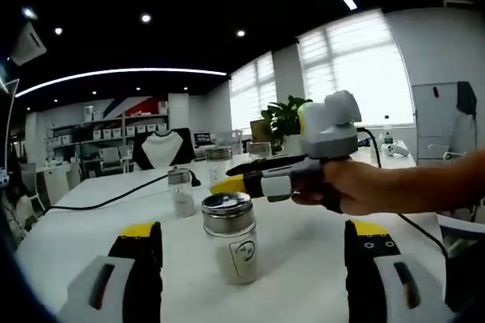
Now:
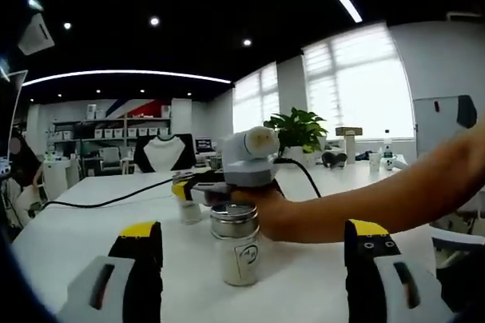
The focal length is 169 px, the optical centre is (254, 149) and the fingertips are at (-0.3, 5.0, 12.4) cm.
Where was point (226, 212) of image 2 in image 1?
[218, 206]
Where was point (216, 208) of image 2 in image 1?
[208, 202]
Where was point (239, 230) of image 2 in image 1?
[233, 225]
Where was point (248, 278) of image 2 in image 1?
[245, 276]
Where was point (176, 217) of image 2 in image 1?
[174, 212]
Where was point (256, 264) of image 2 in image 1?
[253, 260]
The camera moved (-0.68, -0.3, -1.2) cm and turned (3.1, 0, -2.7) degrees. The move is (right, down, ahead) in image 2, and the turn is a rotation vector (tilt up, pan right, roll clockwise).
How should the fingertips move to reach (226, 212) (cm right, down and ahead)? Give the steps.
Same point in image 1: (218, 206)
Lens distortion: small
With the camera's turn undone = (218, 206) rotated by (-3.1, 0, 2.7) degrees = (214, 215)
Disparity in x = 214 - 226 = -12 px
Pixels from centre = 214 - 254 = -40 px
Depth = (focal length * move right - pixels from centre * move ahead) / disparity = (169 * (-0.68) - (-40) * (-1.2)) / (-12) = (-114.92 - 48) / (-12) = -162.92 / (-12) = 13.6 cm
Right of the camera ~ -2.4 cm
Down from the camera ~ 5.3 cm
Offset = (right, down, depth) - fingertips = (-2.4, 5.3, 13.6) - (-0.3, 5.0, 12.4) = (-2.1, 0.3, 1.2) cm
Would the fingertips close on that exact spot? maybe
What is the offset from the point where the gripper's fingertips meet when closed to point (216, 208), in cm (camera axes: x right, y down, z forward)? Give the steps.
Same point in image 1: (208, 202)
Lens distortion: small
With the camera's turn undone = (208, 202) rotated by (-3.1, 0, 2.7) degrees = (204, 210)
Disparity in x = 204 - 216 = -12 px
Pixels from centre = 204 - 254 = -50 px
Depth = (focal length * move right - pixels from centre * move ahead) / disparity = (169 * (-0.68) - (-50) * (-1.2)) / (-12) = (-114.92 - 60) / (-12) = -174.92 / (-12) = 14.6 cm
Right of the camera ~ -3.5 cm
Down from the camera ~ 5.4 cm
Offset = (right, down, depth) - fingertips = (-3.5, 5.4, 14.6) - (-0.3, 5.0, 12.4) = (-3.2, 0.4, 2.2) cm
Would the fingertips close on that exact spot? no
